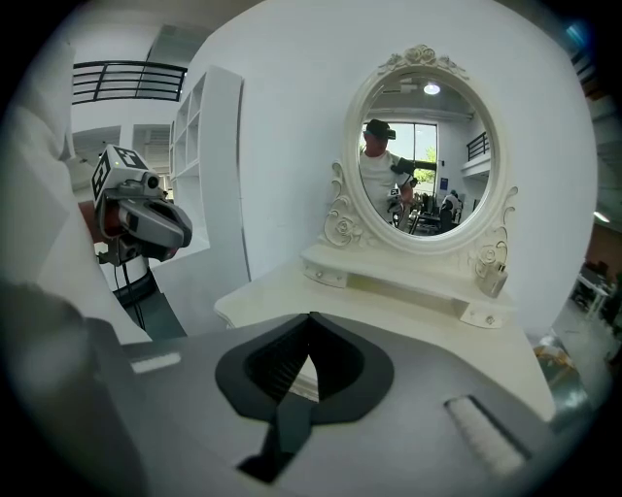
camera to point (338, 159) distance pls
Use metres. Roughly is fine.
0.46 metres from the camera.
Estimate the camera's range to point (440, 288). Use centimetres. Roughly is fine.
32 centimetres, roughly.
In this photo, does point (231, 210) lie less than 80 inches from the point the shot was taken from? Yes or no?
Yes.
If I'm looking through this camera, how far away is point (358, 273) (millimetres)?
About 422 millimetres.
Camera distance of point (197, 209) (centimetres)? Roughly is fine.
118 centimetres, roughly.
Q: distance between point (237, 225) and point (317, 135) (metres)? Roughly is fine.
I get 0.73 metres.
